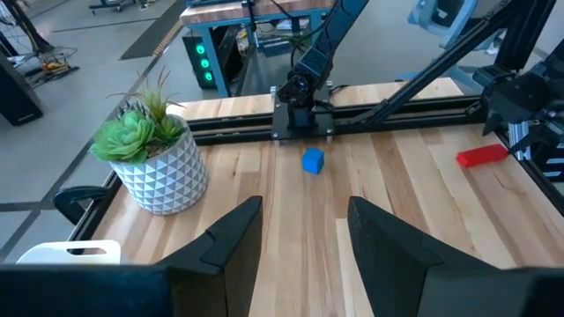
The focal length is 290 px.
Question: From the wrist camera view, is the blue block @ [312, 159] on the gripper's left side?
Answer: No.

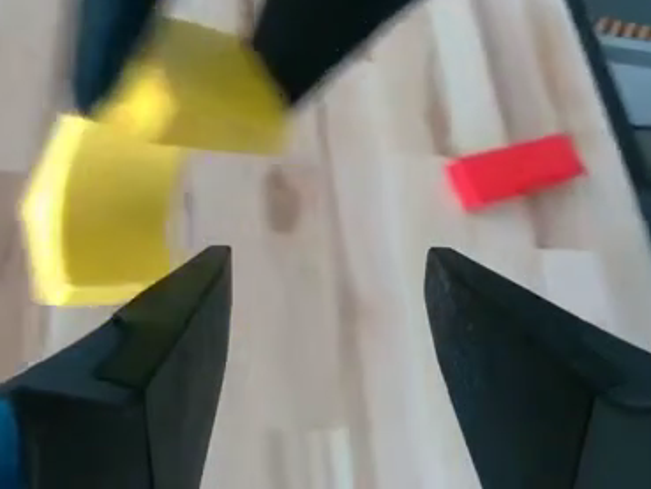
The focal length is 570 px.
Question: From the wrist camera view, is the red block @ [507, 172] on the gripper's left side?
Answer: No.

